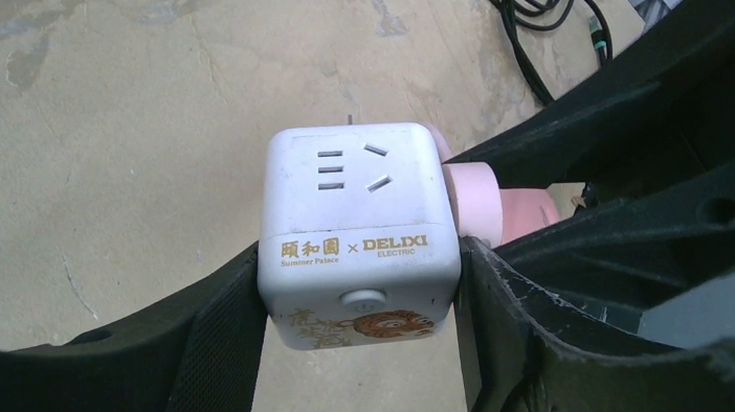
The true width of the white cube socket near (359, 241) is 5.4 cm.
